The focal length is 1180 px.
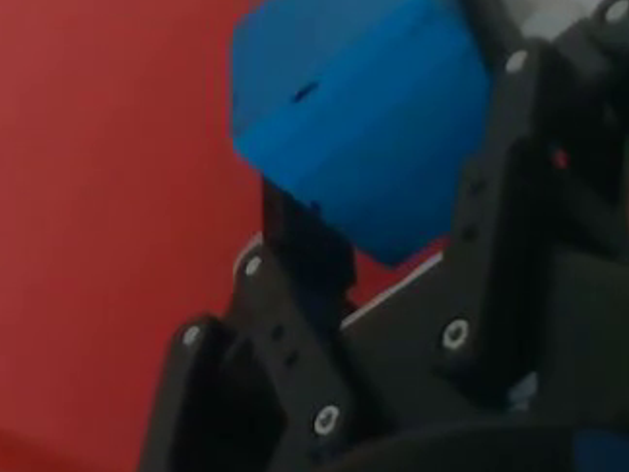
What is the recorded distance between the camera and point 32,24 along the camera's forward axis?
1.178 ft

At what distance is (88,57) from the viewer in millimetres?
366

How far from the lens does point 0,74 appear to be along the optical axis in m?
0.369

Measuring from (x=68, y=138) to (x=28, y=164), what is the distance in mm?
18

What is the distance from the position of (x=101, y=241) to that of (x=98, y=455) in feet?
0.358

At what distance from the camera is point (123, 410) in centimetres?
45.9

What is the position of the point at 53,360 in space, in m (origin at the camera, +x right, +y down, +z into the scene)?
(-0.100, 0.047, 0.444)

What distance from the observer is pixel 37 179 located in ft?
1.294

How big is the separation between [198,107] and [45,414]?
15.6cm

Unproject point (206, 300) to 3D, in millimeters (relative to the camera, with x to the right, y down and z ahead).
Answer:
(-39, 23, 425)

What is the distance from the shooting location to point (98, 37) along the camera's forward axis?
1.188ft

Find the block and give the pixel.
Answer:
(365, 70)

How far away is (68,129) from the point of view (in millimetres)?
382

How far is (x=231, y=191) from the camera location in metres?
0.397
